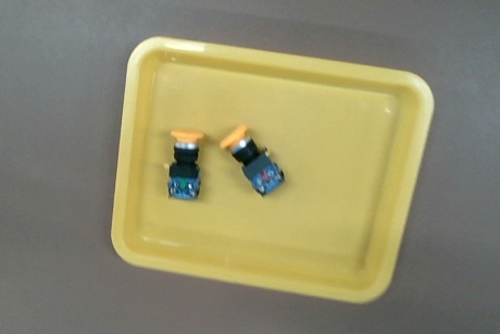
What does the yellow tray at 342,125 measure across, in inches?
Roughly 13.0 inches
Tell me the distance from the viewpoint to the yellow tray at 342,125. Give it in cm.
Roughly 48.1 centimeters
